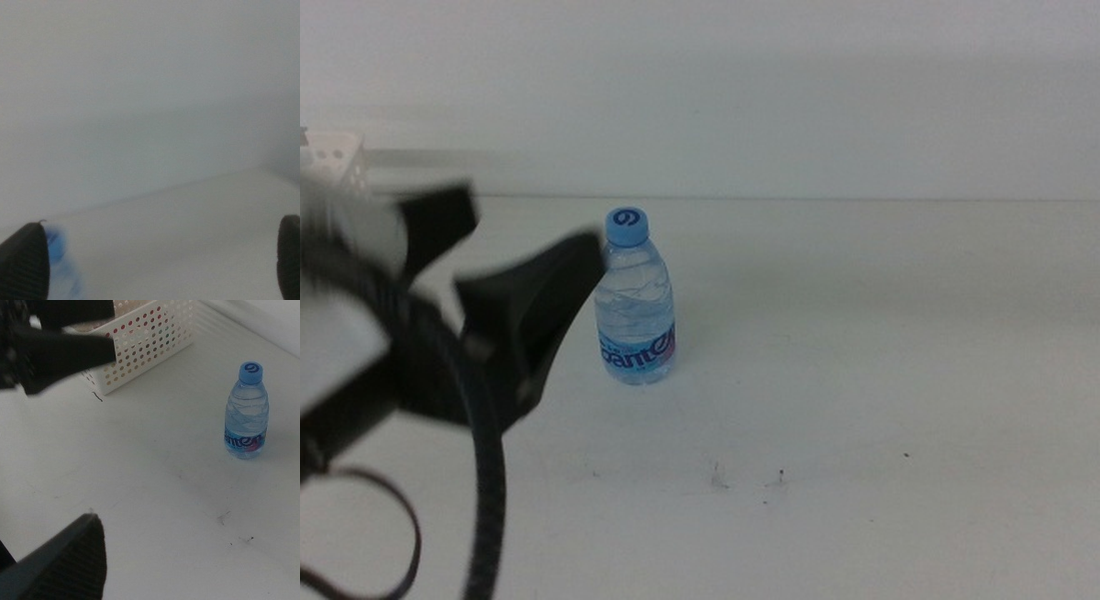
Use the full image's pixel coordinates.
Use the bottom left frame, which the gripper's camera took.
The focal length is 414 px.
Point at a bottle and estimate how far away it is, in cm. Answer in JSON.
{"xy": [248, 412], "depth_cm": 58.2}
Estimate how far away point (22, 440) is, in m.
0.688
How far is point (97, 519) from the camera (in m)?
0.112
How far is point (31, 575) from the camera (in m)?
0.082
